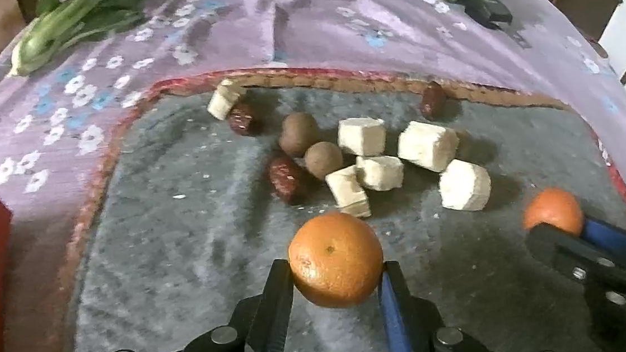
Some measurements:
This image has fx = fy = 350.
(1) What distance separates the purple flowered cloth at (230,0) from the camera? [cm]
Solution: I'd estimate 33.5 centimetres.
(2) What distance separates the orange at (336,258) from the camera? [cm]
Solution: I'd estimate 11.0 centimetres.
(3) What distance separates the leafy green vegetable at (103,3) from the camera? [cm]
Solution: I'd estimate 28.8 centimetres.
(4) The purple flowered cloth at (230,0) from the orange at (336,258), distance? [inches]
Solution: Approximately 13.6 inches.
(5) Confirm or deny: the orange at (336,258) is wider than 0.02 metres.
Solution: Yes
